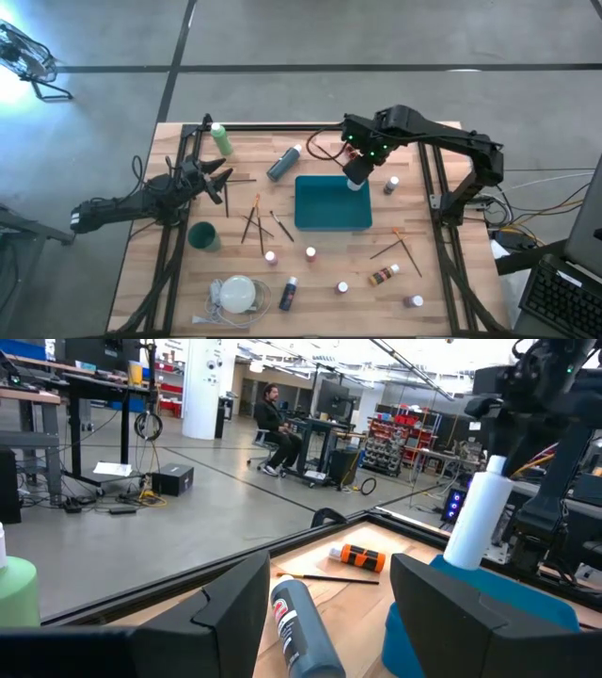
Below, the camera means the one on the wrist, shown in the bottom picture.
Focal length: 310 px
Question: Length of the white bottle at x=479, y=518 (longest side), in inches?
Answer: 6.4in

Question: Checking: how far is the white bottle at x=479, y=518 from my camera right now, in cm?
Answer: 41.7cm

